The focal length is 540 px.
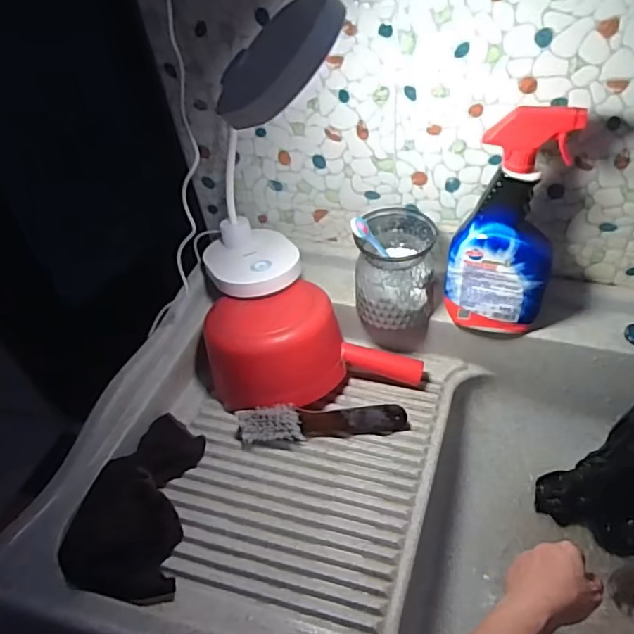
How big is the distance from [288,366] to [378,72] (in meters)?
0.345

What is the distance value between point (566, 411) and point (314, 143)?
507 millimetres

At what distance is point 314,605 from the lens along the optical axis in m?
0.507

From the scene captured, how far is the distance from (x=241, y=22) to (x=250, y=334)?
34.4 centimetres

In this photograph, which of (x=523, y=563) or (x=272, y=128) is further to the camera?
(x=272, y=128)

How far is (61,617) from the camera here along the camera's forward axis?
49.3 centimetres

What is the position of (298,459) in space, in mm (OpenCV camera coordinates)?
(-21, 172, 641)

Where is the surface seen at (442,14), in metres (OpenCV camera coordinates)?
(0.128, -0.298, 0.570)

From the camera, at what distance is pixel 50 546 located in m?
0.547

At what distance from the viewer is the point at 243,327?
67.2cm

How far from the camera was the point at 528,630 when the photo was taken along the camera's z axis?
40.7cm

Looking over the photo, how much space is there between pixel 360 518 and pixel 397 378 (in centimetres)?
20.7

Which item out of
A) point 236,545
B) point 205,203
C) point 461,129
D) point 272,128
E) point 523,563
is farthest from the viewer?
point 205,203

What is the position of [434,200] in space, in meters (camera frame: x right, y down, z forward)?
(0.153, -0.147, 0.710)

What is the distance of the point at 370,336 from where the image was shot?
78.9 cm

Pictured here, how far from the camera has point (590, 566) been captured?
0.645 meters

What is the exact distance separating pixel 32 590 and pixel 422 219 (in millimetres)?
576

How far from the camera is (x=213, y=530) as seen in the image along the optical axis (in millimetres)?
580

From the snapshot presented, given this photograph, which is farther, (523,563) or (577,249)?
(577,249)

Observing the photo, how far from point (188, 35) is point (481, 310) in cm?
46.8

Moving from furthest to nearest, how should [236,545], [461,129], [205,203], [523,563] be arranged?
[205,203]
[461,129]
[236,545]
[523,563]

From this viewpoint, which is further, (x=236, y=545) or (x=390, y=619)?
(x=236, y=545)

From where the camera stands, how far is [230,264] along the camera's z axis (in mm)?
749
